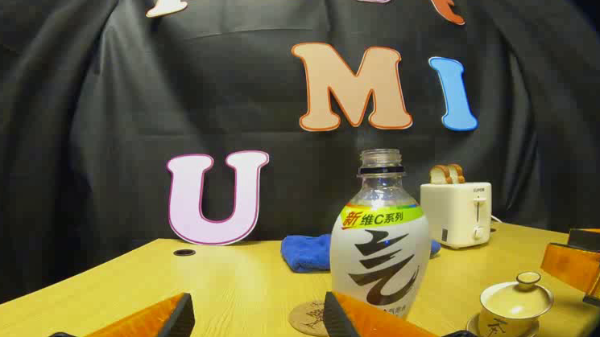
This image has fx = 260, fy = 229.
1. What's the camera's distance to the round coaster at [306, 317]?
255 mm
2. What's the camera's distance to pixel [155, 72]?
654 mm
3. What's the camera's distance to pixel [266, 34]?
714 mm
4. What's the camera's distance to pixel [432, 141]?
756 mm
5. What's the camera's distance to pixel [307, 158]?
703 mm
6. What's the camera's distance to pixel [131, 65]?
633 mm
